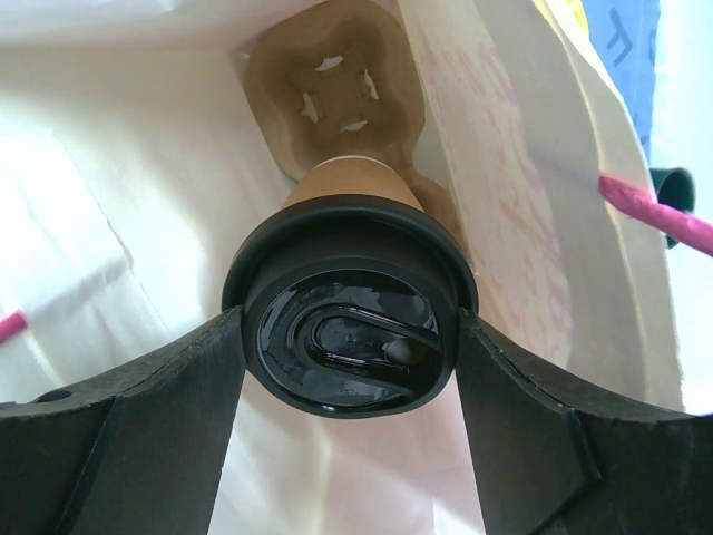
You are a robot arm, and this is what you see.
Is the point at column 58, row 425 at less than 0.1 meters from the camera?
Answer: yep
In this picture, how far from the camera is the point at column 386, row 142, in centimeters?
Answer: 27.2
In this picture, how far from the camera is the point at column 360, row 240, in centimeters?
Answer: 12.9
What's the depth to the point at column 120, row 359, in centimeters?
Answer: 30.2
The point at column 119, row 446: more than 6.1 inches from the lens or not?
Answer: nope
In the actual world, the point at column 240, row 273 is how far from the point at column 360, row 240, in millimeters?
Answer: 41
